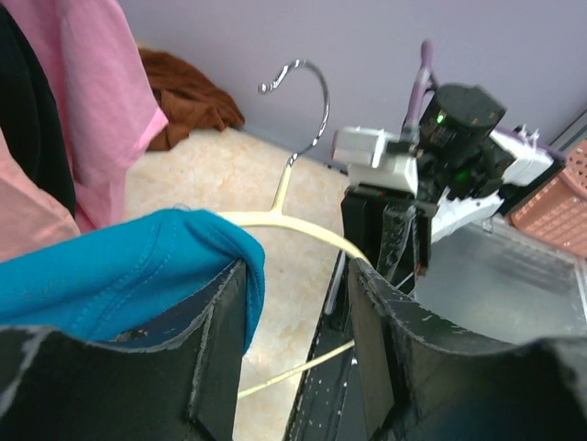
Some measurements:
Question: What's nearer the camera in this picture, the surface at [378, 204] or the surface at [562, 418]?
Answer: surface at [562, 418]

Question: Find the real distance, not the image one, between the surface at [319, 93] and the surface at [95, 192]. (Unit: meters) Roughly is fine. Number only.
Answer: 0.47

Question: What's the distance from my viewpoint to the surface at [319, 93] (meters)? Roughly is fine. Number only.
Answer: 0.75

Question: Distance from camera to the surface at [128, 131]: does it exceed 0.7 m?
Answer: No.

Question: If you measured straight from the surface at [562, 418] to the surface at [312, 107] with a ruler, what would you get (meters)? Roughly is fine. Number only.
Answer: 0.79

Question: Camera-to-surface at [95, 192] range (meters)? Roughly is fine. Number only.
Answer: 0.49

